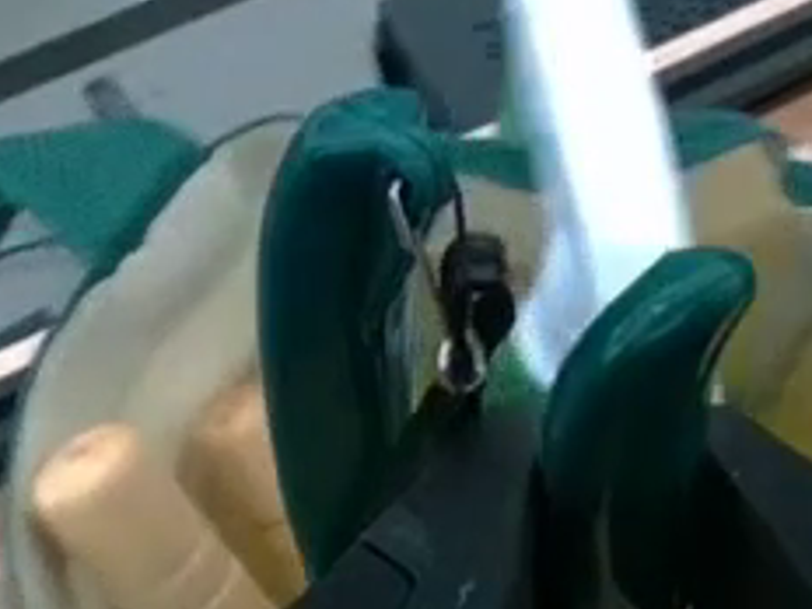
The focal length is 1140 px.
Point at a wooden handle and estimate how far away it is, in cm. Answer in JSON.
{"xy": [124, 523], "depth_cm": 15.7}
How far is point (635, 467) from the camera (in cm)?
8.9
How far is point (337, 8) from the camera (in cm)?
156.6
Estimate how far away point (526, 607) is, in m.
0.083
